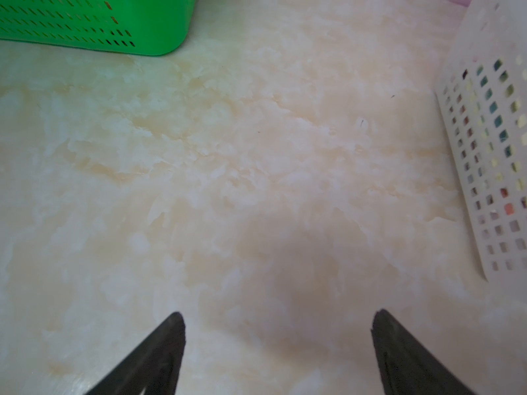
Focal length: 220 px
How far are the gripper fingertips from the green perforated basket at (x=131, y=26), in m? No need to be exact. That's about 0.24m.
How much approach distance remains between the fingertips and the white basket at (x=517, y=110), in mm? Estimated 78mm.
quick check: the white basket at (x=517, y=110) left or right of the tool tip For the white basket at (x=517, y=110), it's right.
